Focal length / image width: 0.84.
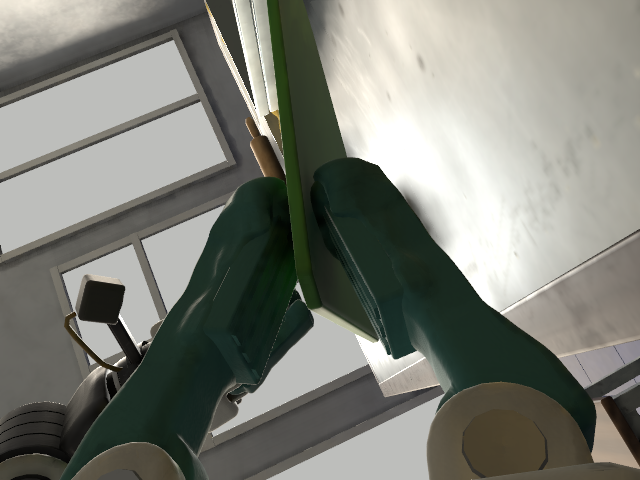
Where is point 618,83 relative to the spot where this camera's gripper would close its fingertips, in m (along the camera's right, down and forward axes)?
(0.102, -0.045, 0.058)

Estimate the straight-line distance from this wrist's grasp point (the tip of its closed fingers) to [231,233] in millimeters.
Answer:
23

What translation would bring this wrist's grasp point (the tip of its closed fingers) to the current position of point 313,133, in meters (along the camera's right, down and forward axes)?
(0.000, -0.020, 0.018)

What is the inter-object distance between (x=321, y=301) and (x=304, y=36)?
0.10 metres

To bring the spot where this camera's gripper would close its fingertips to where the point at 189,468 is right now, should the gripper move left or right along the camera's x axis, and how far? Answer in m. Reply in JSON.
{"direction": "left", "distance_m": 0.017}

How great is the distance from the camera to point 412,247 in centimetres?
9.5

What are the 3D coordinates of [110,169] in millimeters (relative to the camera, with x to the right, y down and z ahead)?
(-1249, -420, 3221)

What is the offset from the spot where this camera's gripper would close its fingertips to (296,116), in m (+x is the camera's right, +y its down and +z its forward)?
(-0.003, -0.019, -0.004)

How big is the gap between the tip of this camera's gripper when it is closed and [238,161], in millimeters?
3167

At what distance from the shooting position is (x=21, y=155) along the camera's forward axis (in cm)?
326.8

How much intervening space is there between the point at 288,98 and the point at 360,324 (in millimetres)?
68

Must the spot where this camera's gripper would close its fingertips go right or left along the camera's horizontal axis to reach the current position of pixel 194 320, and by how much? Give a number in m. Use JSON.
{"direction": "left", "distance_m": 0.020}

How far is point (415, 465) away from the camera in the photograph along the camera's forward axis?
268.5 cm

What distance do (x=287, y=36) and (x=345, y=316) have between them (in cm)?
6.9

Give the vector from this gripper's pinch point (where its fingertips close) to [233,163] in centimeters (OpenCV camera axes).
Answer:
(-50.5, -44.1, 304.6)

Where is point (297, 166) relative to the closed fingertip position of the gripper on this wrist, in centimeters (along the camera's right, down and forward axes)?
(-0.3, -0.7, -1.5)

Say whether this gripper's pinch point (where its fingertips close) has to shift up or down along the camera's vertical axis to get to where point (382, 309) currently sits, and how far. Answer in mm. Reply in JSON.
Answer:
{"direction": "down", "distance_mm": 19}

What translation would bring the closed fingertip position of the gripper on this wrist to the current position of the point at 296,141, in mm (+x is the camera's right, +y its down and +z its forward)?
(-3, -13, -11)

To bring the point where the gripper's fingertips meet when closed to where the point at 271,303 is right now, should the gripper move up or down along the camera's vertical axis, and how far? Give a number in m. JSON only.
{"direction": "down", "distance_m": 0.020}

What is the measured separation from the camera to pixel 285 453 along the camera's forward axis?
272.8 centimetres
